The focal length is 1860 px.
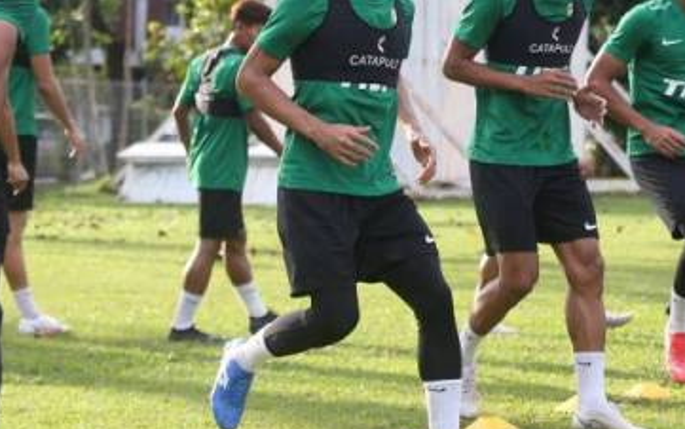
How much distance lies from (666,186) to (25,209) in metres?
4.56

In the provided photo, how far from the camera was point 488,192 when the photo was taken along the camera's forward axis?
25.2ft

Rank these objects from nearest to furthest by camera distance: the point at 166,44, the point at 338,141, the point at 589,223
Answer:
1. the point at 338,141
2. the point at 589,223
3. the point at 166,44

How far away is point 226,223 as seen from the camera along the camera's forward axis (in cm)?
1122

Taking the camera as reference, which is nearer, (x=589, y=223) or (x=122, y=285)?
(x=589, y=223)

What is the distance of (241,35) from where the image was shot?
11.1 meters

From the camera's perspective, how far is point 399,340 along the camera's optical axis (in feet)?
35.8

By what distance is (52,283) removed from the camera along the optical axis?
593 inches

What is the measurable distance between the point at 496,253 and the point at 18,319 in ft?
17.1

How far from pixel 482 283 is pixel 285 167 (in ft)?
9.49

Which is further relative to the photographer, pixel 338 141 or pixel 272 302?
pixel 272 302

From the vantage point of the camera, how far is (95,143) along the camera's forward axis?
39061mm

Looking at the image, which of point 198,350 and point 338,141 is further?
point 198,350

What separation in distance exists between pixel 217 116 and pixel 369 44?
479 centimetres

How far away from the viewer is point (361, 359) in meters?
10.0

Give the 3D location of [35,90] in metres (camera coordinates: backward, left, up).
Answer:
(-11.09, 1.83, 0.74)

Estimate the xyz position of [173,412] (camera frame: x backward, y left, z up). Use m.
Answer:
(-8.20, 0.74, -0.87)

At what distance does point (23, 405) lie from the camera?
8.43 metres

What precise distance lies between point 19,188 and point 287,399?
218 centimetres

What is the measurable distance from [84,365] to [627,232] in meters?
12.9

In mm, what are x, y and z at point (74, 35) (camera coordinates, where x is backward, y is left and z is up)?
(-47664, 6852, 4595)

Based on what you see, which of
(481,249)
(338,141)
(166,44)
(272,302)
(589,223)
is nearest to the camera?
(338,141)

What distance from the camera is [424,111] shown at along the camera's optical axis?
2790 centimetres
